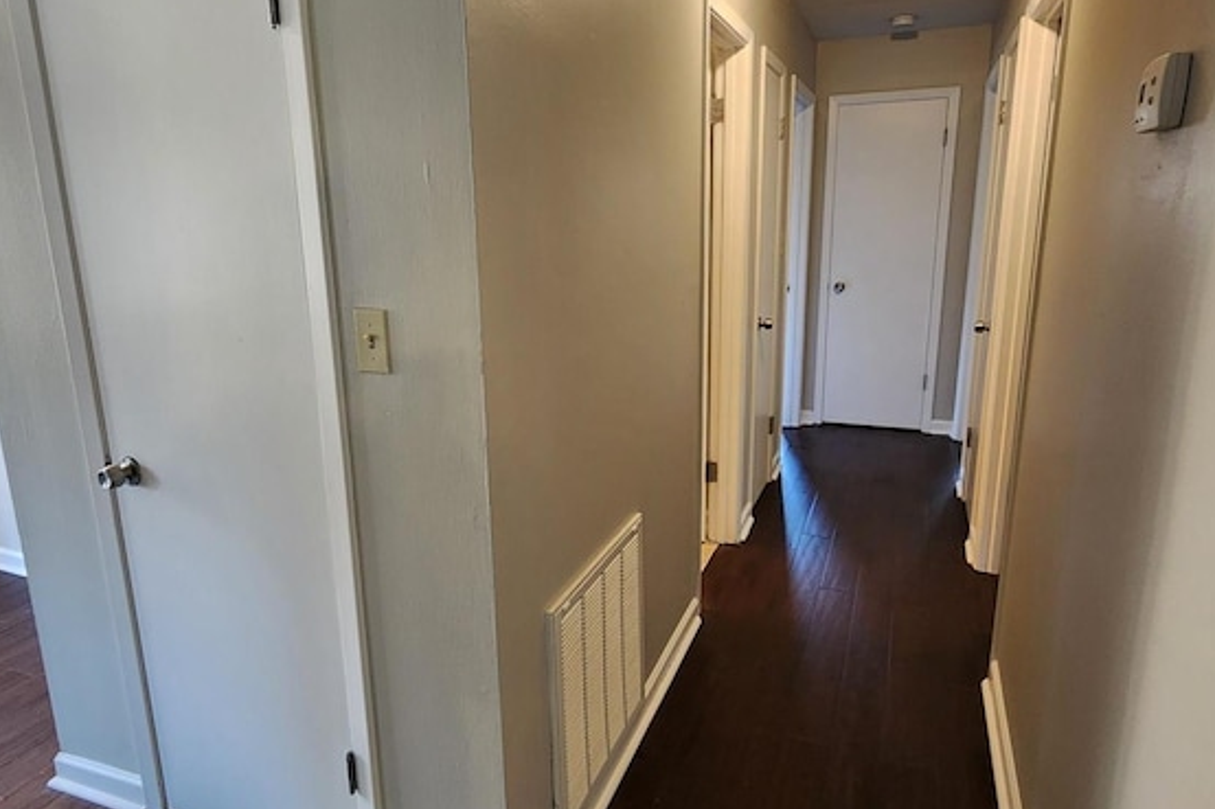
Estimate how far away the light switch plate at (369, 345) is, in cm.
133.9
